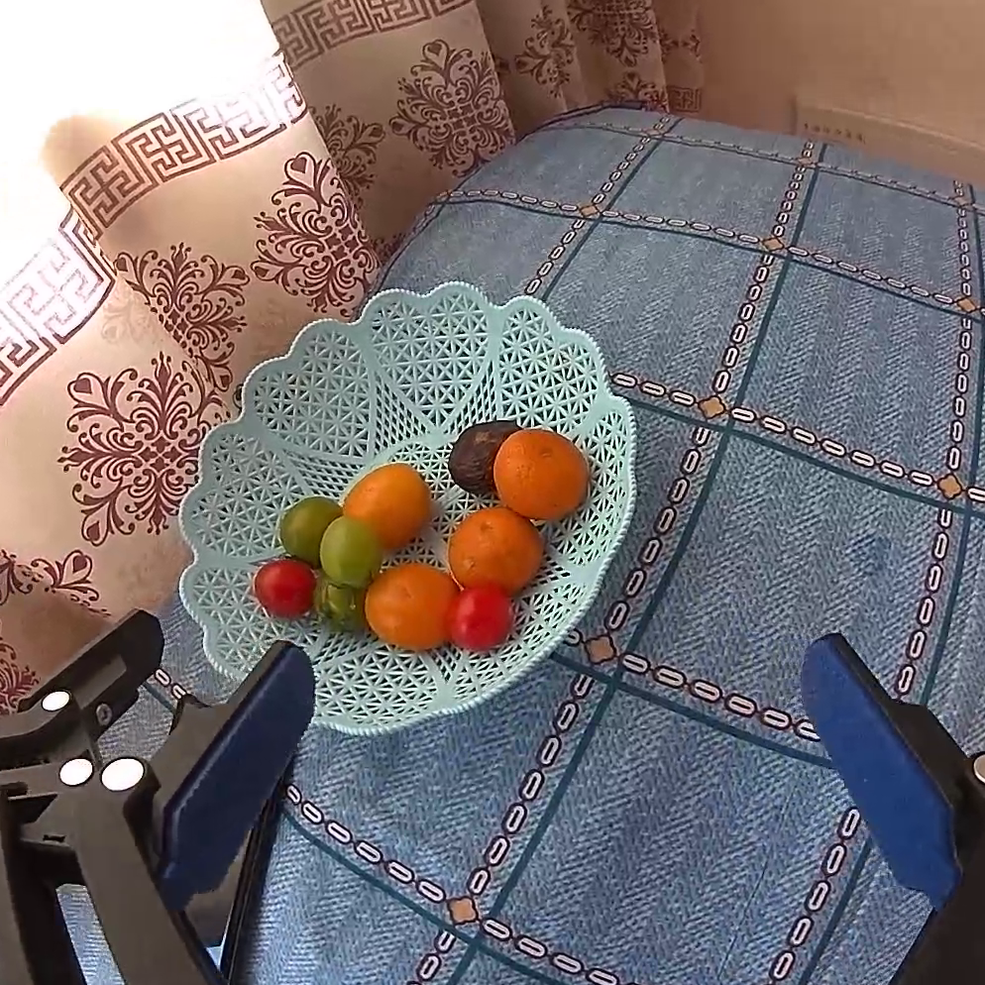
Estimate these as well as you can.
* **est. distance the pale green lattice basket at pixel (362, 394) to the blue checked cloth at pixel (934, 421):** 30.5 centimeters
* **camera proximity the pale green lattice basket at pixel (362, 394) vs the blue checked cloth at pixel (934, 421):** The blue checked cloth
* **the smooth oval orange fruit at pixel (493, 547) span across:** 3.9 centimeters
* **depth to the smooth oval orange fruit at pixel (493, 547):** 24.5 centimeters
